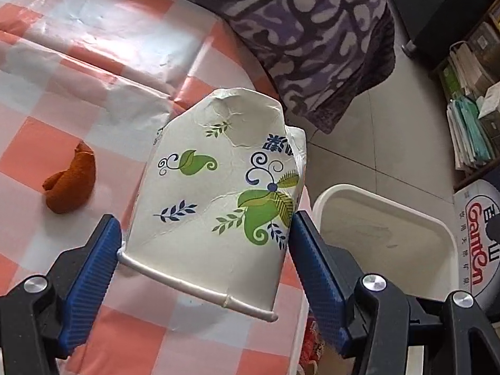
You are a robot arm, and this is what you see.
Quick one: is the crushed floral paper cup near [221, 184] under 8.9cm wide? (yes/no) Yes
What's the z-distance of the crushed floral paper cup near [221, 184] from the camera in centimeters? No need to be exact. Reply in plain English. I'd estimate 11cm.
